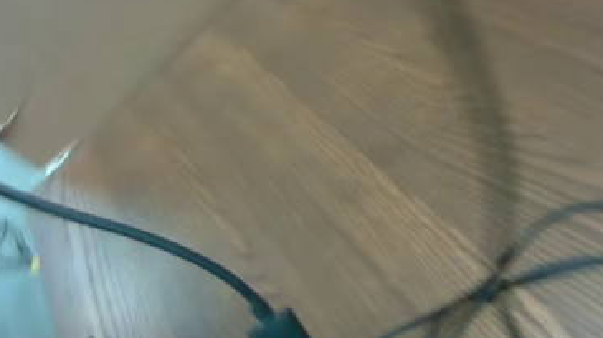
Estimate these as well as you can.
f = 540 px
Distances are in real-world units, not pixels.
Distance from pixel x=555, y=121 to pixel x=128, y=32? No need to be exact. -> about 670mm
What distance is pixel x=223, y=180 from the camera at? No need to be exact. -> about 683mm
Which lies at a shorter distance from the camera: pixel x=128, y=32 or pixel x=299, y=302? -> pixel x=299, y=302
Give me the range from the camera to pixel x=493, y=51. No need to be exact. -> about 579mm
